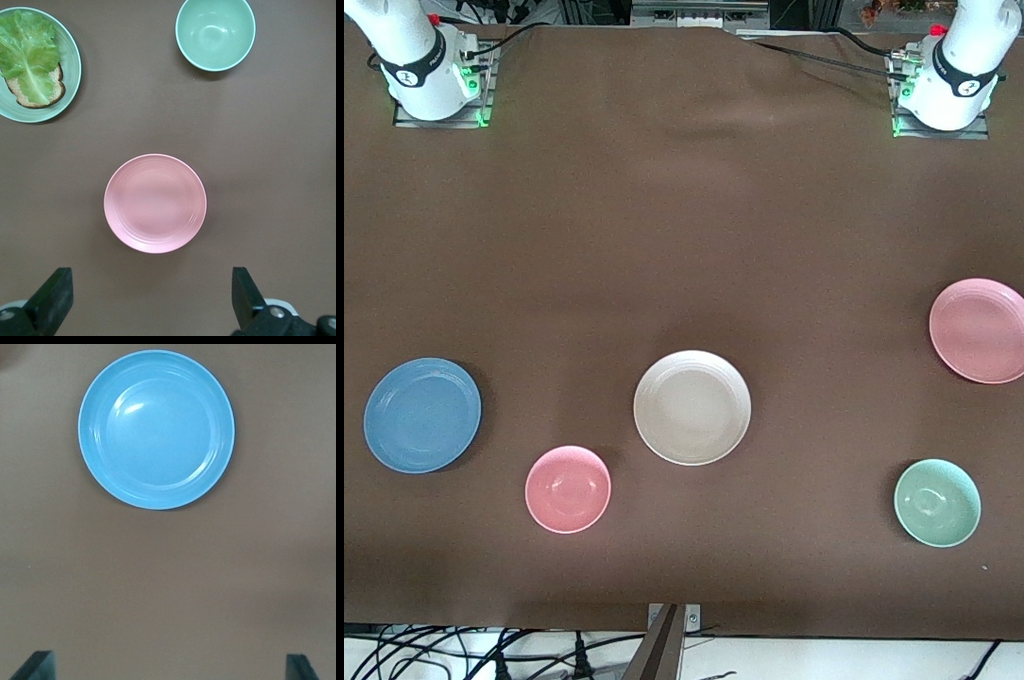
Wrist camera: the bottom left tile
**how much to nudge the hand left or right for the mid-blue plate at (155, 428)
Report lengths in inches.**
1.7 to the left

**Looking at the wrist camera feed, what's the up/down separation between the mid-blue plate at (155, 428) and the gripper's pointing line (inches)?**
5.5 up

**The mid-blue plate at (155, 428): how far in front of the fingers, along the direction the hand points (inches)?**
14.5

